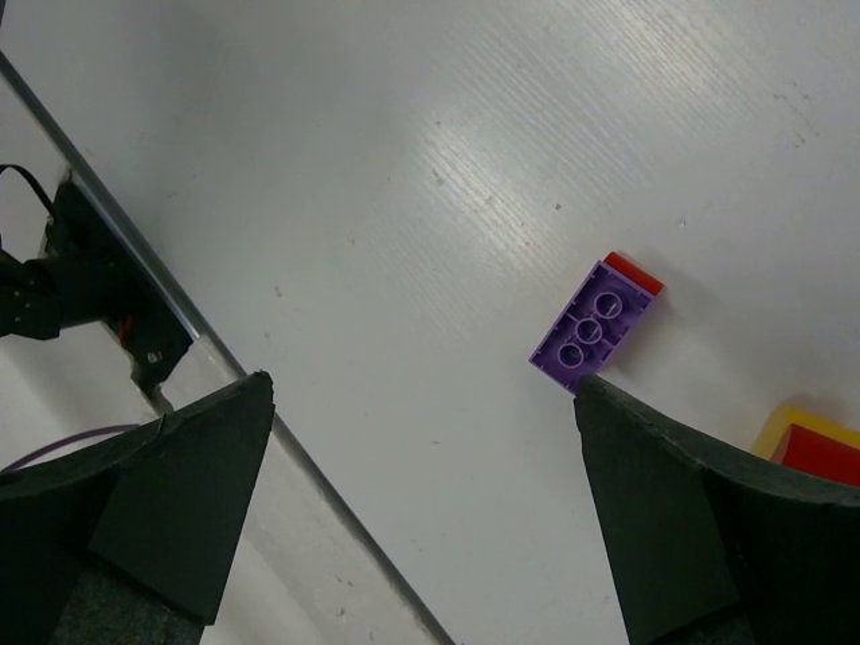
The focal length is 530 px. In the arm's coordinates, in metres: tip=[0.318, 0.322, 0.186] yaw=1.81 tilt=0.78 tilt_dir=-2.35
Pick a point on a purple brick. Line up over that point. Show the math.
Purple brick: pixel (610, 303)
Going straight down, the gripper lands at: (574, 291)
Offset right in the image ≈ 0.026 m
Offset up in the image ≈ 0.002 m
Image right, in the arm's axes = (cos(yaw), sin(yaw)) = (cos(1.81), sin(1.81)) = (-0.237, 0.972)
Image up, in the arm's axes = (-sin(yaw), cos(yaw)) = (-0.972, -0.237)
Move = offset right * image right + offset up * image up = 0.026 * (-0.237, 0.972) + 0.002 * (-0.972, -0.237) = (-0.008, 0.025) m
Target = tip + move = (0.318, 0.322) + (-0.008, 0.025) = (0.310, 0.347) m
Distance to move = sqrt((-0.008)^2 + 0.025^2) = 0.026 m
Lined up before moving (within 0.02 m)? 0.026 >= 0.02, so no
